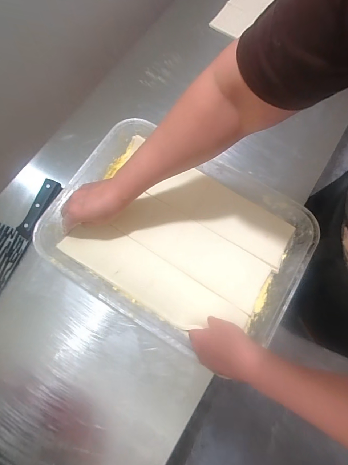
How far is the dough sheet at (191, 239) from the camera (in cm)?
45.5
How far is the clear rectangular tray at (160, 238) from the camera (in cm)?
44.1
